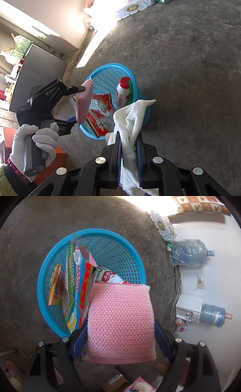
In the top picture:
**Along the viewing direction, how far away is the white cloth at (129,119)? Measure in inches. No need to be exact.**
Close to 5 inches.

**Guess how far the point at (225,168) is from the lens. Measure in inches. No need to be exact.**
11 inches or so.

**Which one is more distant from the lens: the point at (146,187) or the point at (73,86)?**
The point at (73,86) is more distant.

